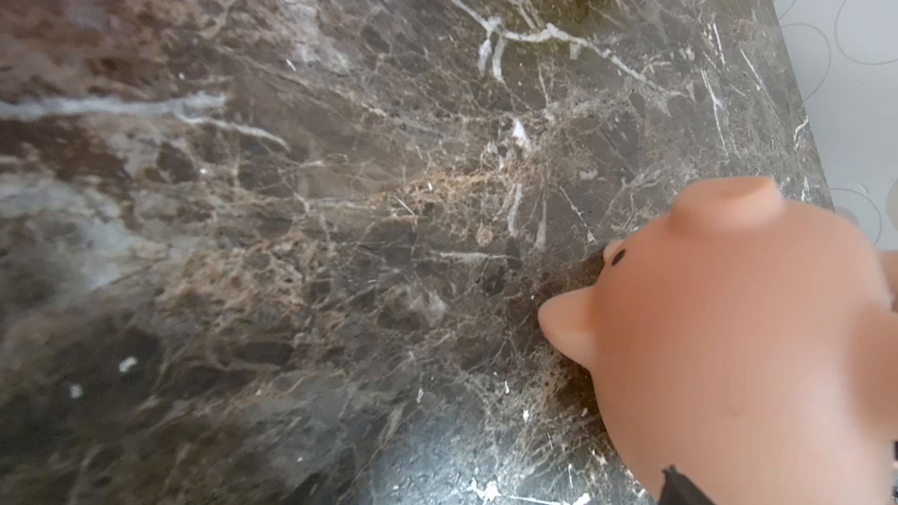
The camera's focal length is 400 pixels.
Is the target, the peach-pink piggy bank, left or right of where the fingers are?
A) left B) right
-> B
How far should I advance the hand so its fingertips are level with the peach-pink piggy bank?
A) 4.8 cm B) 2.3 cm
-> B
As viewed from the wrist camera, by how much is the peach-pink piggy bank above or below the gripper's line?
A) up by 2.2 cm B) down by 2.2 cm
-> A
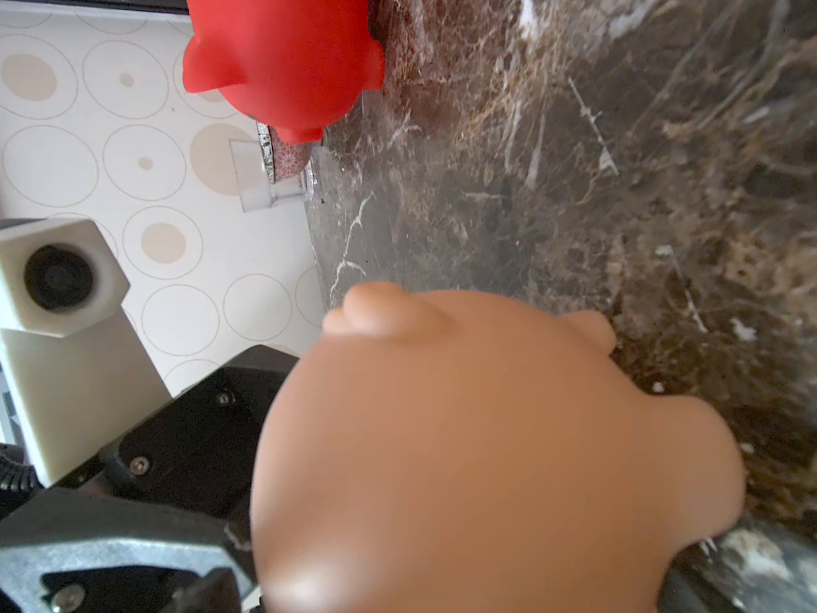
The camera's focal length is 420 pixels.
Is the target, the red piggy bank, left or right of where the fingers are?
A) left B) right
-> A
How far should I advance the hand so its fingertips are level with the red piggy bank?
A) 14.3 cm B) 43.8 cm C) 20.7 cm D) 30.1 cm
-> C
As viewed from the wrist camera, by how much is the red piggy bank above or below the gripper's line?
A) up by 12.0 cm B) down by 12.0 cm
-> A
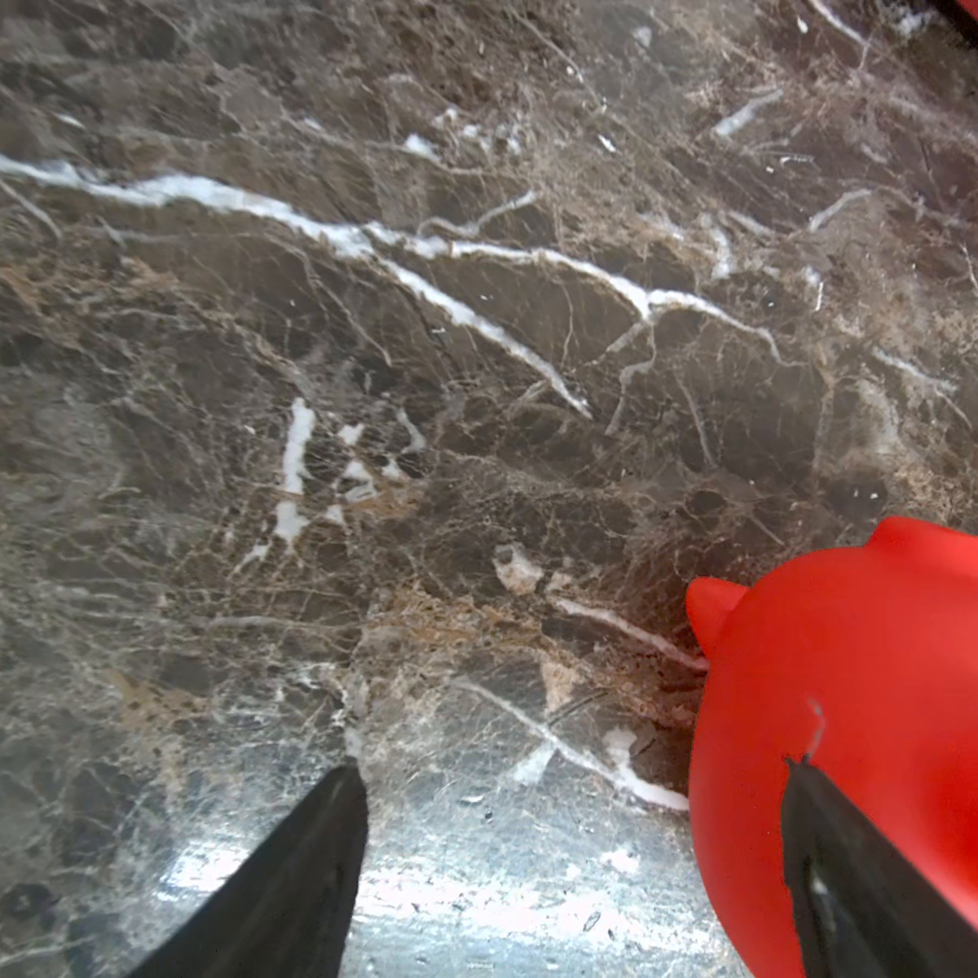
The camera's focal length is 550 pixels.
Is the target, the red piggy bank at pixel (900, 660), left or right of where the fingers are?
A) left B) right
-> B
How far should I advance the hand so its fingertips are level with the red piggy bank?
-> 2.1 cm
As viewed from the wrist camera, by how much is the red piggy bank above or below the gripper's line?
-> up by 1.0 cm
